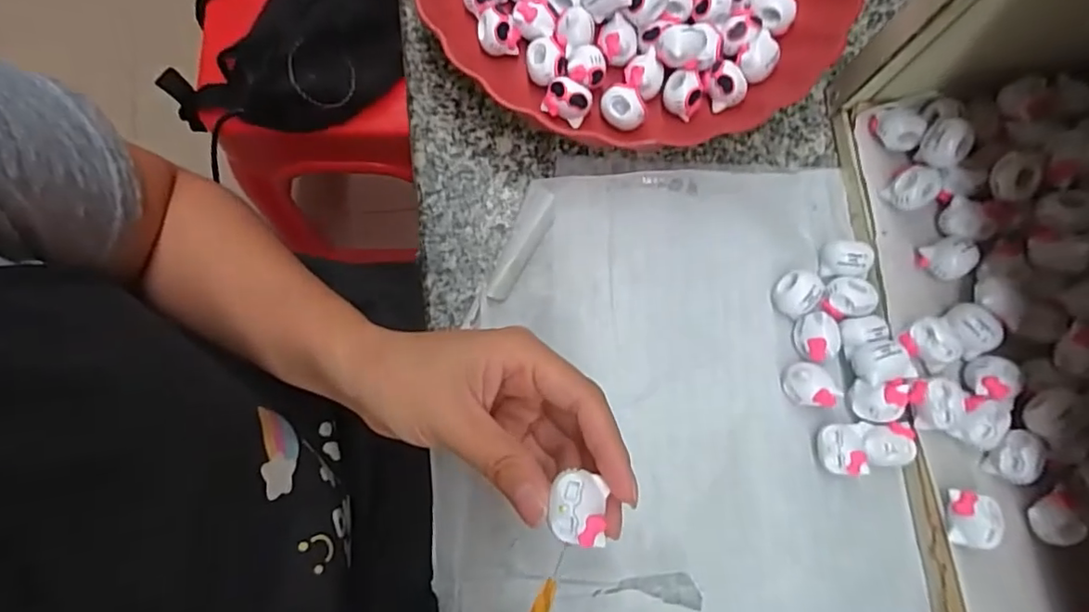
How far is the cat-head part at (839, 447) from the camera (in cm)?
28.8
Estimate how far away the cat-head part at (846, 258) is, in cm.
30.7
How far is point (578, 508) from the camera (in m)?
0.198
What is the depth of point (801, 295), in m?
0.295
